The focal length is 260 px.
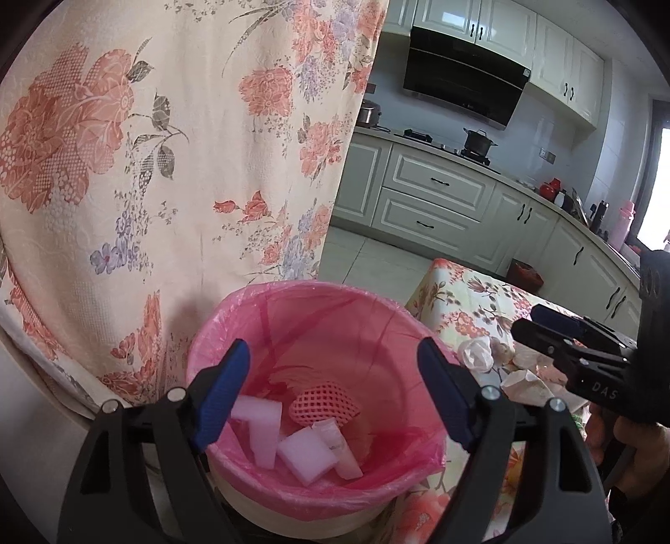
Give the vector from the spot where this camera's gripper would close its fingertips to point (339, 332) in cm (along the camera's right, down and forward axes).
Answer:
(0.8, 3.8, 19.6)

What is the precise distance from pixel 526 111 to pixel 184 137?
8.156 ft

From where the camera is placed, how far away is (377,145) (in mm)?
1545

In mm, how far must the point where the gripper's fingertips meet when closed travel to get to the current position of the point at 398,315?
166

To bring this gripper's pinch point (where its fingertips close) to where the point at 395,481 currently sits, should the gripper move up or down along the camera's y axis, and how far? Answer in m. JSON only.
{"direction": "down", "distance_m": 0.104}

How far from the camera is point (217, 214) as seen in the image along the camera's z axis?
0.890ft

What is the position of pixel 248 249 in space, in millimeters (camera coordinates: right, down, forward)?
(-121, -38, 354)

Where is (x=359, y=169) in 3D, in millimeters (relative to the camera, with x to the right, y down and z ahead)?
(179, -732, 1669)

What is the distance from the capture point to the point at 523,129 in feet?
4.832

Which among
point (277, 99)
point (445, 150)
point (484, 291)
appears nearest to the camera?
point (277, 99)

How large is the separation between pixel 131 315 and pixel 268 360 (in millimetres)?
219

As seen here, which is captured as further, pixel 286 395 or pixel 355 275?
pixel 355 275

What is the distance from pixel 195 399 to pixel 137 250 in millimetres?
144

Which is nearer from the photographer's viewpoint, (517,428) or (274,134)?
(517,428)

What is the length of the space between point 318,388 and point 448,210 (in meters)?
1.620

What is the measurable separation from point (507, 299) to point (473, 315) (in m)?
0.152

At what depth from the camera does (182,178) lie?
19.9 centimetres

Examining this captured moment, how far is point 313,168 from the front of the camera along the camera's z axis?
476 mm

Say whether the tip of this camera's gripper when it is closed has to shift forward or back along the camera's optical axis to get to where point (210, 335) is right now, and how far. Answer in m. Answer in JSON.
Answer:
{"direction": "forward", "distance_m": 0.080}

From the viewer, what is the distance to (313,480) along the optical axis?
0.248 metres

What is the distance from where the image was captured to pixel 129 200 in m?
0.133

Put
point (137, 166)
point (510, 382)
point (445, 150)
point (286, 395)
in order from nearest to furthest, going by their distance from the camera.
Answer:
point (137, 166)
point (510, 382)
point (286, 395)
point (445, 150)

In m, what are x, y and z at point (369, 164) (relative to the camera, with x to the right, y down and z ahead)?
(0.242, -0.758, 1.634)

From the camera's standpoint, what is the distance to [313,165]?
18.47 inches

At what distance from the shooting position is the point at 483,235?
63.08 inches

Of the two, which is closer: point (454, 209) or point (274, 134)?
point (274, 134)

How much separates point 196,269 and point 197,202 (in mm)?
78
